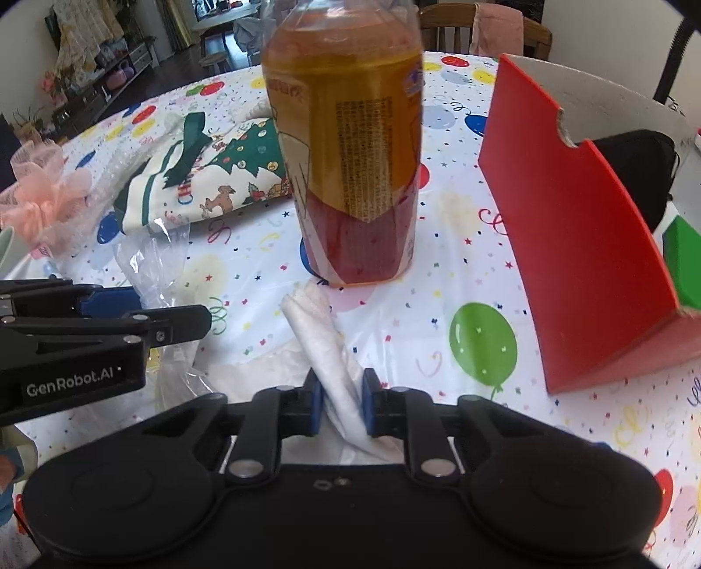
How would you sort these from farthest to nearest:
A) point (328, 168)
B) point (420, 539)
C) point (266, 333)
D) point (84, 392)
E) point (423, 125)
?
point (423, 125), point (266, 333), point (328, 168), point (84, 392), point (420, 539)

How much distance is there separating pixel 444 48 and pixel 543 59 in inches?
12.48

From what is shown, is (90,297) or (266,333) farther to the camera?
(266,333)

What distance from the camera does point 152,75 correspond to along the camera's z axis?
8.511ft

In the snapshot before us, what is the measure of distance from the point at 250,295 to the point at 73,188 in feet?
0.871

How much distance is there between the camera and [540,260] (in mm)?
161

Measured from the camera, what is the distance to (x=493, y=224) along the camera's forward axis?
212 millimetres

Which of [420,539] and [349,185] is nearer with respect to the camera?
[420,539]

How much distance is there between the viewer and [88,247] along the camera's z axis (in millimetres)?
246

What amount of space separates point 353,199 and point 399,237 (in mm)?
39

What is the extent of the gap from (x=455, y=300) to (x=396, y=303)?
0.036 meters

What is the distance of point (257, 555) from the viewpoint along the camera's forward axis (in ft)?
0.124

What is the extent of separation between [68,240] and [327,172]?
1.047 ft

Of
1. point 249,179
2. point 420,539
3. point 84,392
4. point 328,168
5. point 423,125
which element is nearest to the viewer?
point 420,539

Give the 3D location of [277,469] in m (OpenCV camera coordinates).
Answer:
(-0.014, 0.036, 0.060)

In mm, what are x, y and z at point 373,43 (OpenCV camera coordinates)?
(9, -80, 80)

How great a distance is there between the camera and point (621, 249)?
9.1cm

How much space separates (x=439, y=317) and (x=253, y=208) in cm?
15.7

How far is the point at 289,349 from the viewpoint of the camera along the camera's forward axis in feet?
0.584

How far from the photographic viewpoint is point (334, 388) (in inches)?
4.99

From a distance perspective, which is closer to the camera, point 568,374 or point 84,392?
point 84,392

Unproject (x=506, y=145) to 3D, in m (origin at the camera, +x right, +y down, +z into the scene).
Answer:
(0.110, -0.103, 0.186)

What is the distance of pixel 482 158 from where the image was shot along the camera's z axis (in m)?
0.233
